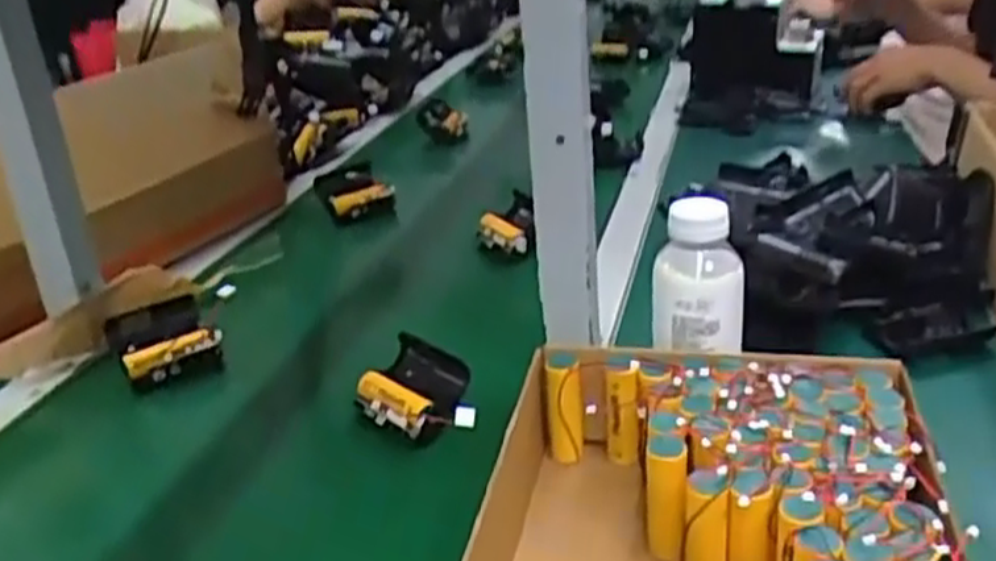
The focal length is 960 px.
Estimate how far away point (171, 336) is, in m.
0.789
